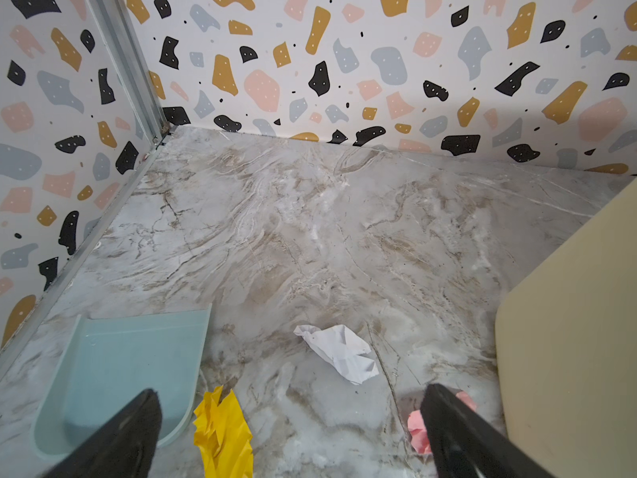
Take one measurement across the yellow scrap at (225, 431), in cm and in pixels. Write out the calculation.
Physical size: about 4.2 cm
Opposite edges: (195, 431), (250, 431)
Size in the image = 250 - 195 = 55 px
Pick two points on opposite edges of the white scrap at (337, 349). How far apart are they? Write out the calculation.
Physical size: about 3.5 cm
Opposite edges: (327, 362), (353, 332)
Size in the image = sqrt((353 - 327)^2 + (362 - 332)^2) = 40 px
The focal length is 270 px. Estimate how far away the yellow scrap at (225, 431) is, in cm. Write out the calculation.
Distance from the camera = focal length * physical size / size in the image = 270 * 4.2 / 55 = 20.6 cm
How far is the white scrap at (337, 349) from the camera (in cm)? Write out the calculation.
Distance from the camera = focal length * physical size / size in the image = 270 * 3.5 / 40 = 23.6 cm
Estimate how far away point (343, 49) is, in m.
0.373
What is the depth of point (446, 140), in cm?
44.5
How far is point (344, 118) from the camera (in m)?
0.444
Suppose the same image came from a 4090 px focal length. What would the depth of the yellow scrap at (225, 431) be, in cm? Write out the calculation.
Distance from the camera = focal length * physical size / size in the image = 4090 * 4.2 / 55 = 312.3 cm
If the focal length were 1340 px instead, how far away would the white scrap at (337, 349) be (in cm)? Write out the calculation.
Distance from the camera = focal length * physical size / size in the image = 1340 * 3.5 / 40 = 117.2 cm
